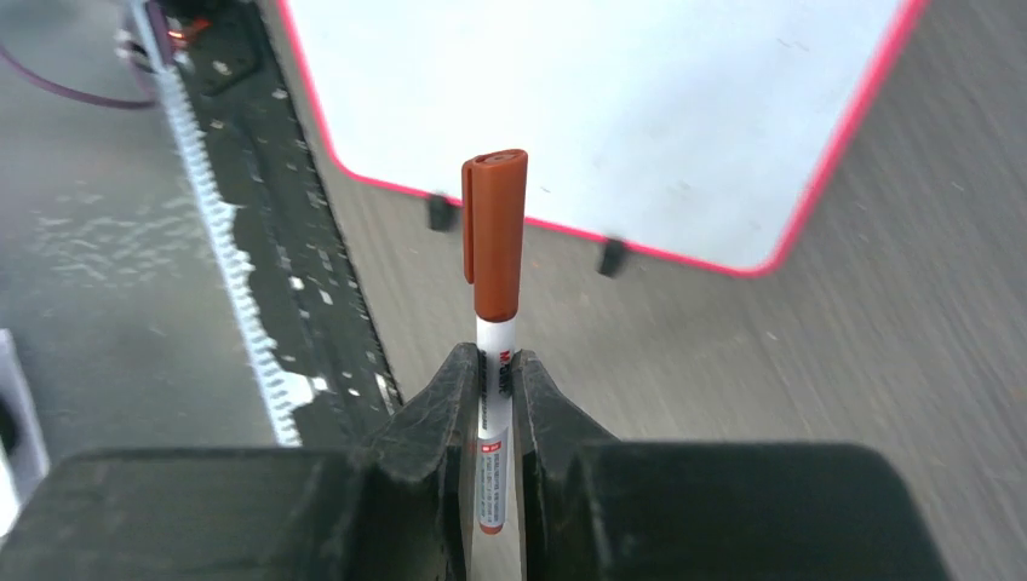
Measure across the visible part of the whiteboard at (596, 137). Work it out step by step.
True span ≈ 35.5 cm
Edges: (325, 137), (848, 137)
Apparent span = 848 - 325 = 523 px
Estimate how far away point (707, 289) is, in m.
0.39
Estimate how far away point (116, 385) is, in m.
0.53
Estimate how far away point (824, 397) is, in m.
0.37
